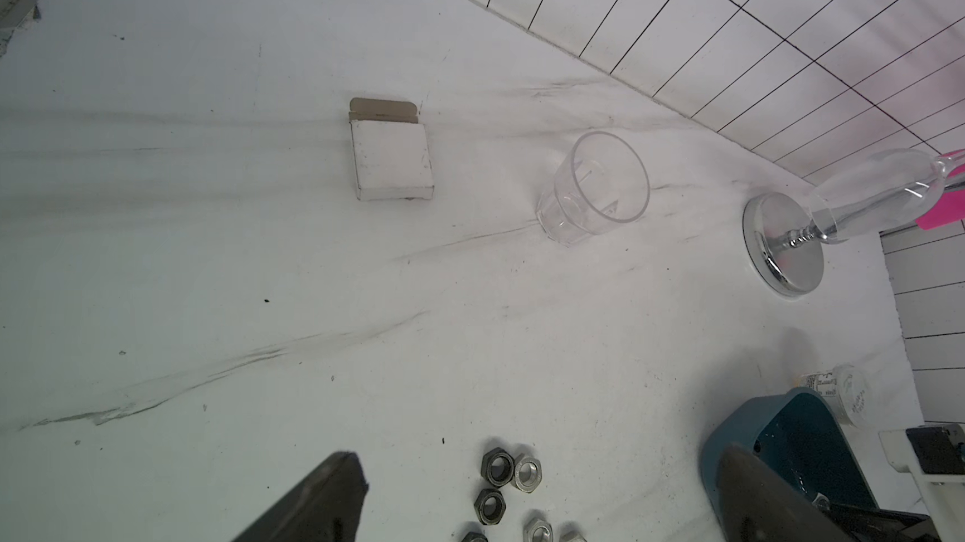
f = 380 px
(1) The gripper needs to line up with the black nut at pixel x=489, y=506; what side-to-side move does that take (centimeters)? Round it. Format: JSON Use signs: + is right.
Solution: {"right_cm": -3}
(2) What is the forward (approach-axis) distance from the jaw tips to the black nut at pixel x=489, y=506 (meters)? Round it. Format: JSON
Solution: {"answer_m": 0.12}
